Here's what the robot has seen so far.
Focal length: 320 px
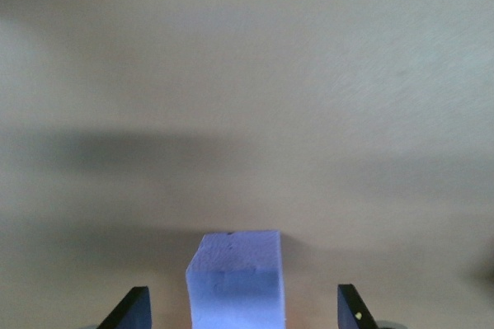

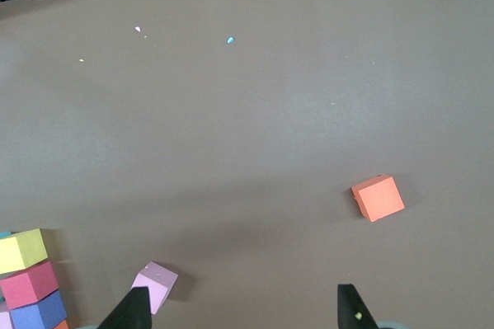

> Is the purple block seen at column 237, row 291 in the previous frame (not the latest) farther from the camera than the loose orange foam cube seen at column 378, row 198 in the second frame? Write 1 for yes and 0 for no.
0
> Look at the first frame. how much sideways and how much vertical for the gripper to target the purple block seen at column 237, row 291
0.5 centimetres left, then 1.0 centimetres down.
